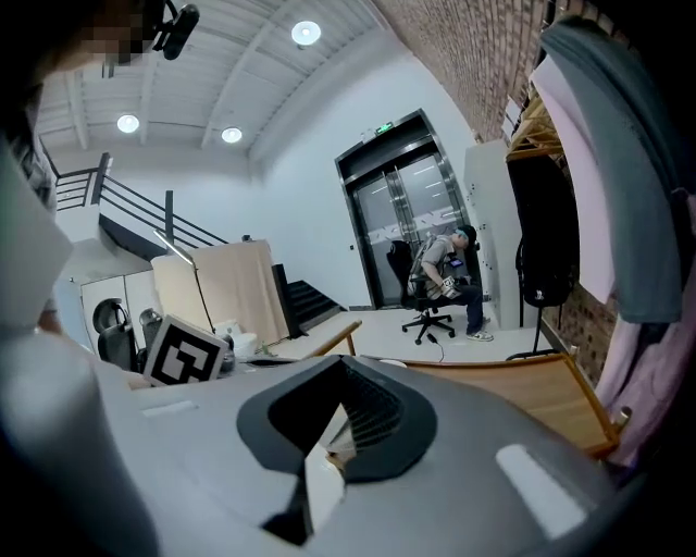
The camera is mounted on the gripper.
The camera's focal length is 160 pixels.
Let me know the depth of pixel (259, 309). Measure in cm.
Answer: 243.8
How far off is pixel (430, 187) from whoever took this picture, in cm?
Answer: 233.9
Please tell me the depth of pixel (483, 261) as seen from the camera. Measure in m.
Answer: 1.892
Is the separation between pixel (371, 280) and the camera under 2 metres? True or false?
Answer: false
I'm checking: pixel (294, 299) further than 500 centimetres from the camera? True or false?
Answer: false
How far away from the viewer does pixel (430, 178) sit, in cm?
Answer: 230.2
